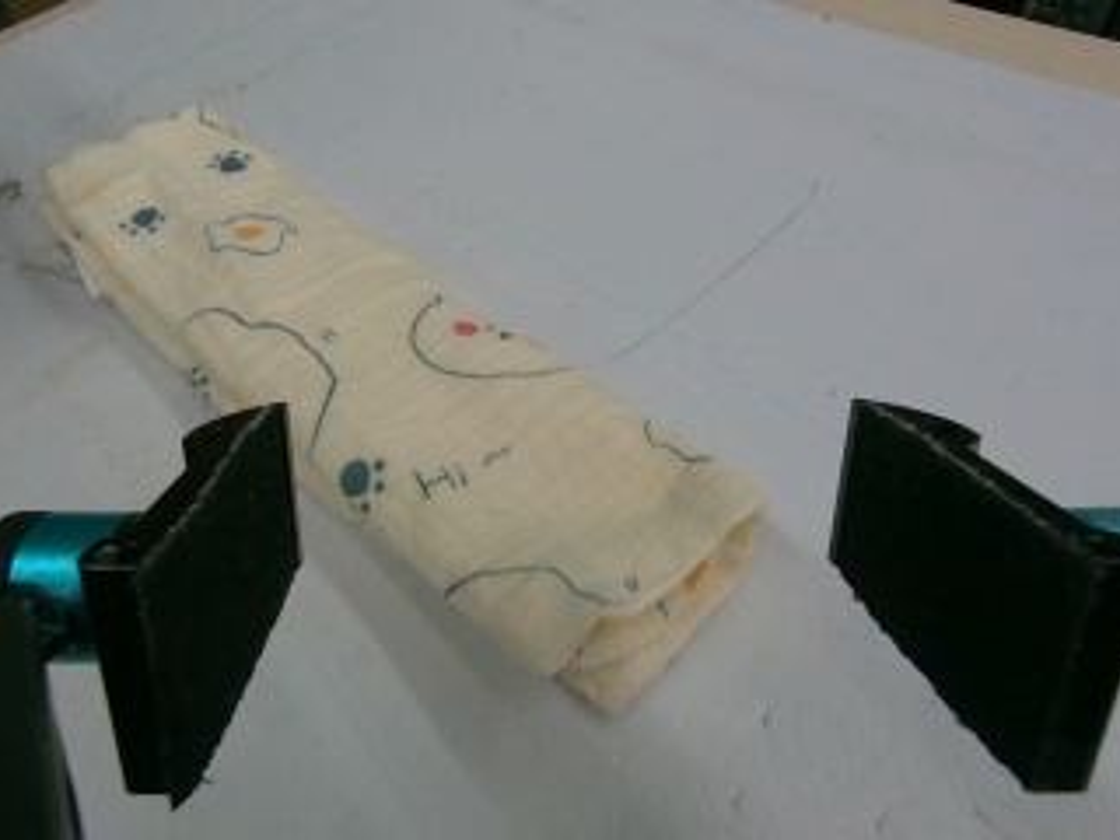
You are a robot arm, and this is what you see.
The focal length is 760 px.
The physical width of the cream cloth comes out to 0.07 metres.
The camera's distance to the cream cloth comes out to 0.18 metres.
